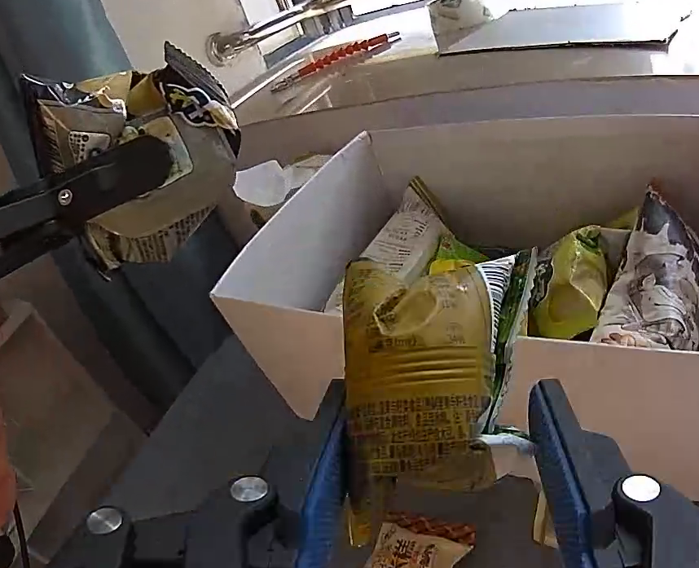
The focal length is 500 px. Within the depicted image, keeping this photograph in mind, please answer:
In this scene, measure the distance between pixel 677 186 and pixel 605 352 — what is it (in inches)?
7.98

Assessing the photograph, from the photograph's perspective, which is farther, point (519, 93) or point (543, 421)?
point (519, 93)

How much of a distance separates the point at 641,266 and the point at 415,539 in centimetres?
19.5

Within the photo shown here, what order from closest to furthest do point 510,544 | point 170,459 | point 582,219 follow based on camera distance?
point 510,544 → point 582,219 → point 170,459

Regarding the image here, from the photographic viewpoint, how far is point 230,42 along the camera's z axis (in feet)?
2.685

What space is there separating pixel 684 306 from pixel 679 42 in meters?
0.311

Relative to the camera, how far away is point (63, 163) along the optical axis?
0.489 ft

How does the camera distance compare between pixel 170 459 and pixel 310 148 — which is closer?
pixel 170 459

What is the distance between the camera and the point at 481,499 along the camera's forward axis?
253mm

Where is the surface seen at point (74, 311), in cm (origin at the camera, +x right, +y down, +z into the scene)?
(-59.9, 6.3, 96.8)

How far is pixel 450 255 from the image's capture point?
35.4 cm

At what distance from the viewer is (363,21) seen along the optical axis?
1017 mm

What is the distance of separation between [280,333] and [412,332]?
0.575ft

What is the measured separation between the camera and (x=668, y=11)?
1.419 feet

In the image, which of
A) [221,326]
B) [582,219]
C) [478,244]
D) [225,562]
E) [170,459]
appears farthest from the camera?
[221,326]

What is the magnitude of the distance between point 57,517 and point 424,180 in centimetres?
105.5

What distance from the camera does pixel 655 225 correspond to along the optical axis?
0.841 ft

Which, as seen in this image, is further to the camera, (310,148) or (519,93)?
(310,148)

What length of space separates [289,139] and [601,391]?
49.2cm

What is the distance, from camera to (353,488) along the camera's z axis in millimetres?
101

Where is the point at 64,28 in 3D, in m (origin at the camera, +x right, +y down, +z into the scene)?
(-0.387, -0.317, 0.514)

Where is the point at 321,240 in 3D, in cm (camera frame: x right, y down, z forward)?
(-2.1, -3.2, 37.7)

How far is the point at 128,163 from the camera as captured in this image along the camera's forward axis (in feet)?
0.500
